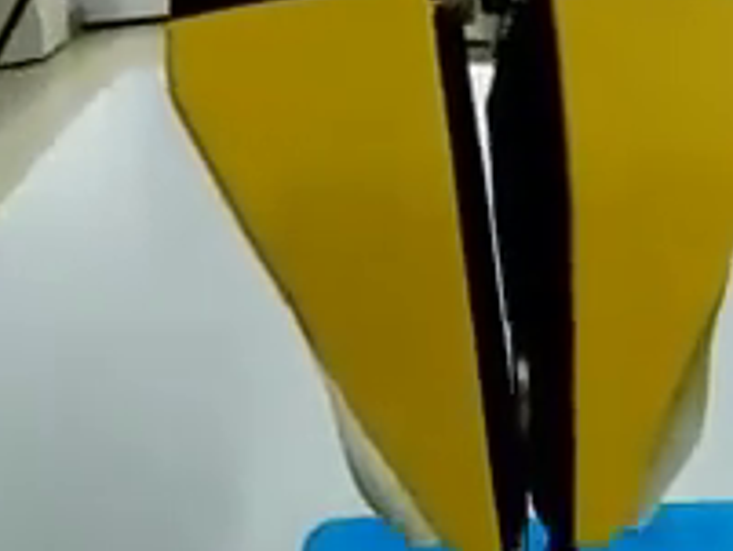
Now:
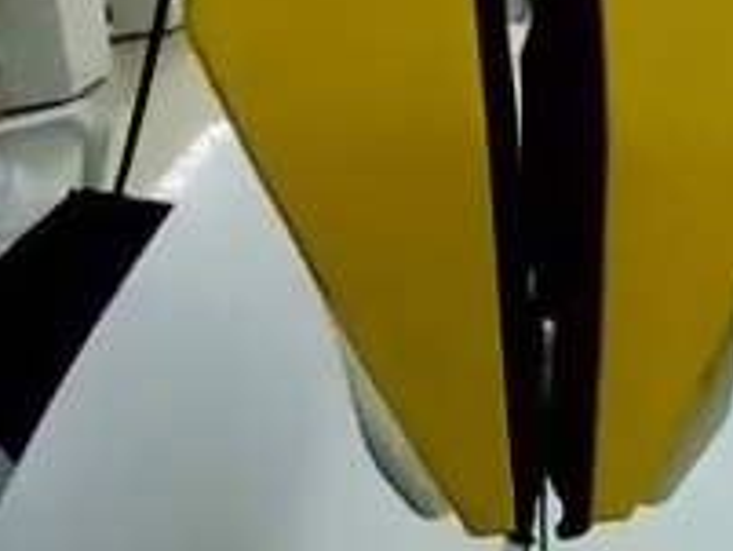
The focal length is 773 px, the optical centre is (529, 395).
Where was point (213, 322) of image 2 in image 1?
out of view
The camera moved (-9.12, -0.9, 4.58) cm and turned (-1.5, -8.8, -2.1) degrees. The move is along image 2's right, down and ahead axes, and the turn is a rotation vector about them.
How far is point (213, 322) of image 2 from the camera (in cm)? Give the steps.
Same point in image 1: out of view, so can't triangulate
Depth ≈ 27.9 cm
